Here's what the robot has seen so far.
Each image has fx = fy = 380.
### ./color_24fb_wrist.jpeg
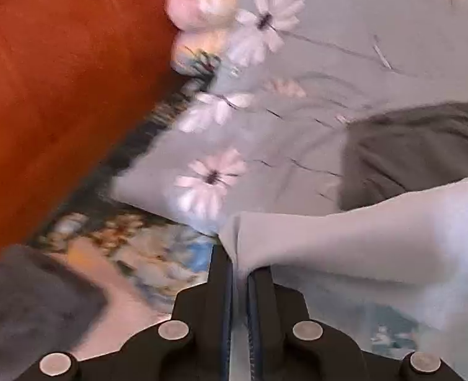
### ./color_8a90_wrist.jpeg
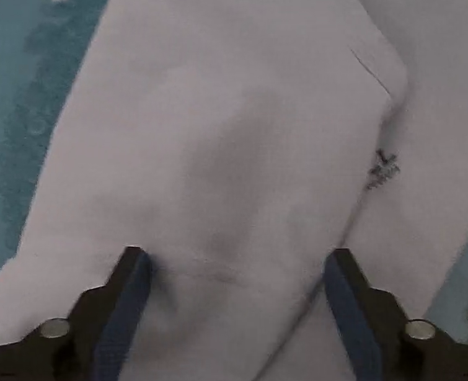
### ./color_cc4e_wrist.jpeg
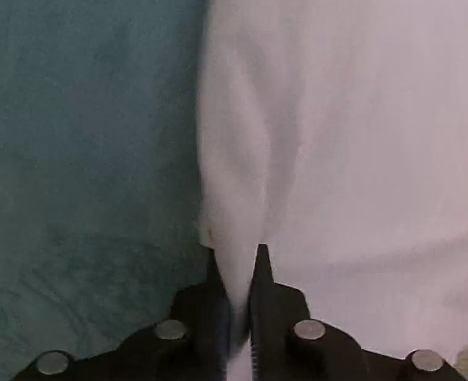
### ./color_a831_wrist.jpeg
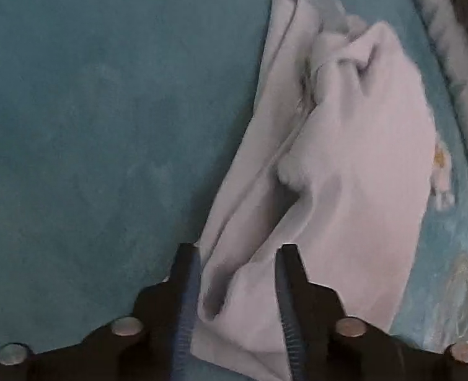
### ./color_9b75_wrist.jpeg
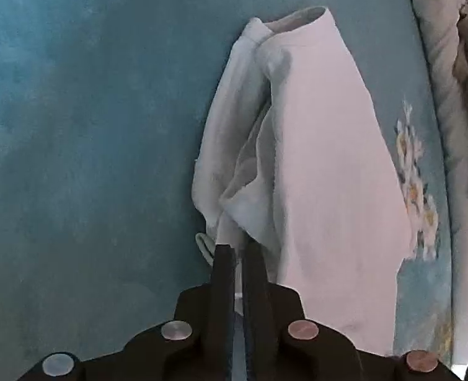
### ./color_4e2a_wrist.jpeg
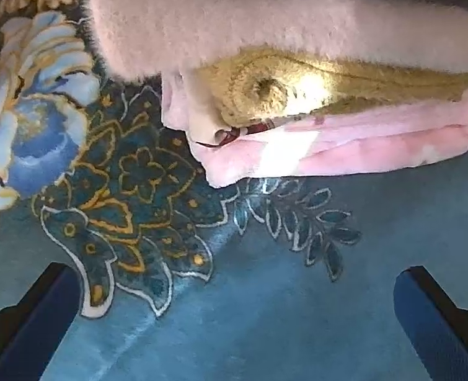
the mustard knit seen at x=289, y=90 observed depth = 19.8 cm
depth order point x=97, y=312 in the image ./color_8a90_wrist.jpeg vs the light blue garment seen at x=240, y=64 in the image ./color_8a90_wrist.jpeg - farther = the light blue garment seen at x=240, y=64 in the image ./color_8a90_wrist.jpeg
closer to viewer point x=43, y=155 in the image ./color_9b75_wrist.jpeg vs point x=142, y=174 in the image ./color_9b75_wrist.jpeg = point x=43, y=155 in the image ./color_9b75_wrist.jpeg
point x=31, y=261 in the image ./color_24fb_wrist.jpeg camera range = 38.7 cm
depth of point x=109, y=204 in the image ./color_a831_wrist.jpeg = 16.5 cm
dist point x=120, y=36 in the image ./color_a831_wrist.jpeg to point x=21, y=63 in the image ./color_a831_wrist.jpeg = 5.3 cm
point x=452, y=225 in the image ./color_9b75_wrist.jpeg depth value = 59.3 cm
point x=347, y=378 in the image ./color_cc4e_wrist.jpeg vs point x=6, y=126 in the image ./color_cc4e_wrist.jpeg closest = point x=347, y=378 in the image ./color_cc4e_wrist.jpeg
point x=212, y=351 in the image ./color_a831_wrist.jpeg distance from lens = 19.3 cm
